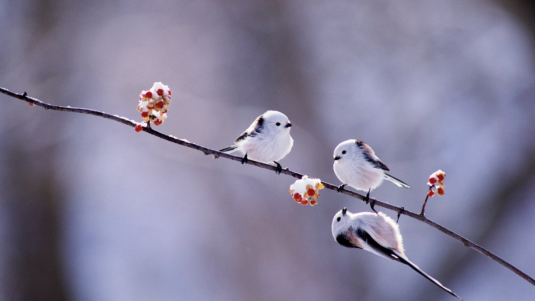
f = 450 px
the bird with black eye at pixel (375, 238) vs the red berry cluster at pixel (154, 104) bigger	The bird with black eye.
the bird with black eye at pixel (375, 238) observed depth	40.4 centimeters.
